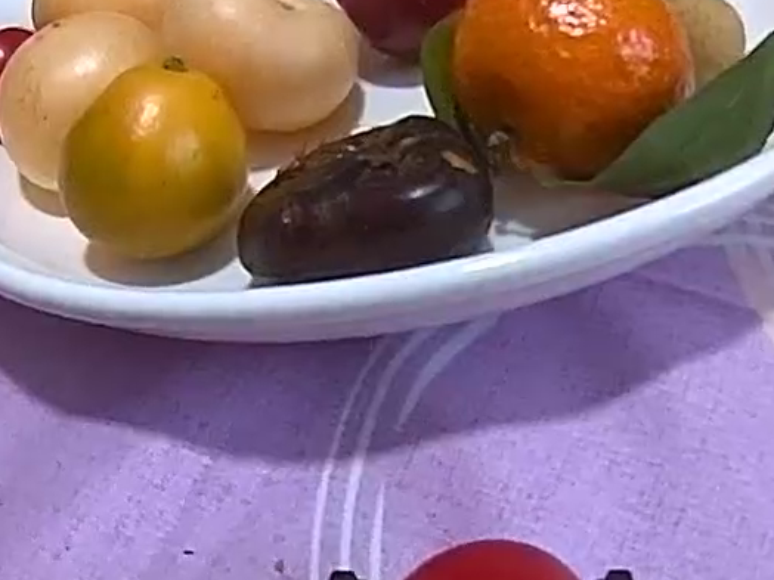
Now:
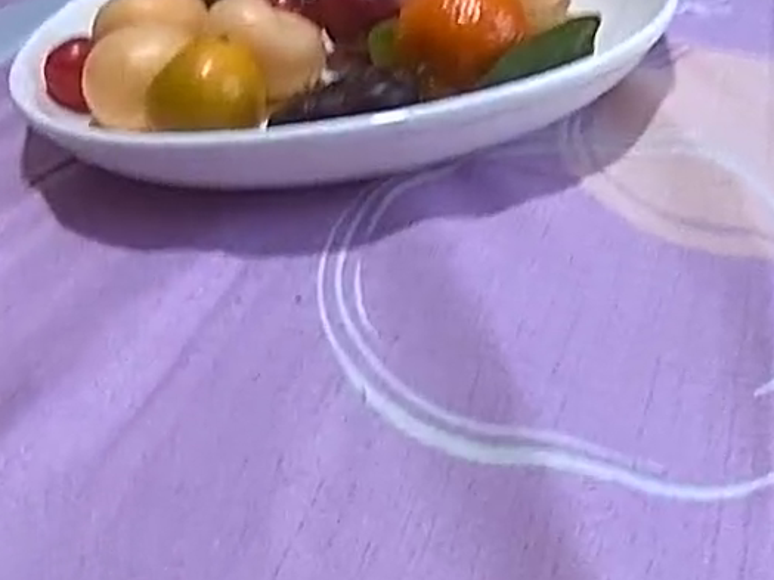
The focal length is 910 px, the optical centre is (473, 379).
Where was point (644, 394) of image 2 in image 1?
out of view
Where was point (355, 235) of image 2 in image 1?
[380, 425]
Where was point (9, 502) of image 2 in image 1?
out of view
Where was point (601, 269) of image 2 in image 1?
out of view
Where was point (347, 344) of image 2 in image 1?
out of view
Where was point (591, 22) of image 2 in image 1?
out of view
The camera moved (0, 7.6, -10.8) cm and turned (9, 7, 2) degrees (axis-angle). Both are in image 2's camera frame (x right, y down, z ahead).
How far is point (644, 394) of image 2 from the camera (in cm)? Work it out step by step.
Match in image 1: out of view, so can't triangulate
Estimated depth ≈ 20.7 cm
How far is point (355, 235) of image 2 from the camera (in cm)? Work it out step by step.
Match in image 1: (380, 425)
Lens distortion: small
Corrected for the turn = (380, 425) rotated by (-9, -7, -2) degrees = (267, 579)
Parallax in y = 579 - 235 = 344 px
Pixels from centre = 579 - 379 = 200 px
Depth = (focal length × move down - pixels from centre × move ahead) / parallax = (910 × 7.6 - 200 × (-10.8)) / 344 = (6916 - (-2160)) / 344 = 9076 / 344 = 26.4 cm
